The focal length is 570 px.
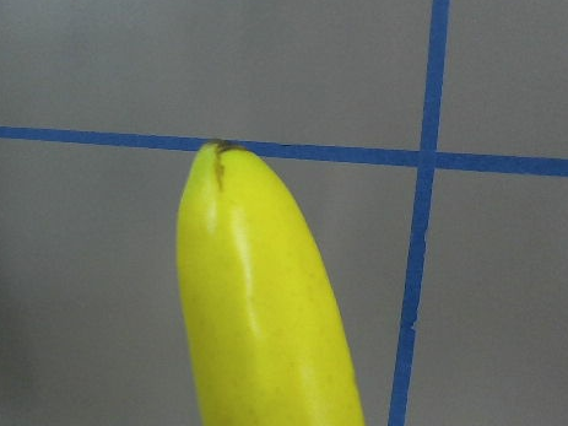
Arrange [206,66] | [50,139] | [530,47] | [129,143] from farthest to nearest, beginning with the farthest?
[50,139] → [129,143] → [206,66] → [530,47]

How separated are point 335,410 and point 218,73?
0.315m

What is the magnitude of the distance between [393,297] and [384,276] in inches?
0.55

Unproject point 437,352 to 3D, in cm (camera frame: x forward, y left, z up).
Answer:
(35.4, -9.4, -8.6)

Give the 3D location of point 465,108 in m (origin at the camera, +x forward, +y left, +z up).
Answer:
(0.347, -0.108, 0.062)

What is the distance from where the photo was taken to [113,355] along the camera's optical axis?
1.469 ft

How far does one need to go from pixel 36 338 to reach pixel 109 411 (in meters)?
0.096

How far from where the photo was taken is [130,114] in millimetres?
439

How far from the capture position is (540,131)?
333 millimetres

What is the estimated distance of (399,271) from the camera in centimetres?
36.2

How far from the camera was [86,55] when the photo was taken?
455mm

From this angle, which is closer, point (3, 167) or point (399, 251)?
point (399, 251)

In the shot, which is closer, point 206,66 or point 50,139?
point 206,66

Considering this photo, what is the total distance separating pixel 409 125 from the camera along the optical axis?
14.16 inches

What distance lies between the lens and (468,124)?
0.347 metres

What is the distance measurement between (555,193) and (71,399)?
395mm

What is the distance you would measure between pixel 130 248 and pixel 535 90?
0.990ft

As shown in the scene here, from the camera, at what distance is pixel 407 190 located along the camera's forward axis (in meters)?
0.360

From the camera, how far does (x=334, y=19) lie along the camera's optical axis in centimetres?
37.7

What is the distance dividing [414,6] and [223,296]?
28.1 centimetres

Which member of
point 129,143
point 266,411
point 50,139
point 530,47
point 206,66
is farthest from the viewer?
point 50,139

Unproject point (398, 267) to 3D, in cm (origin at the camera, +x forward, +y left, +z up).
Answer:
(36.3, -7.2, -3.4)

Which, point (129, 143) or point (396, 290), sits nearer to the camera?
point (396, 290)
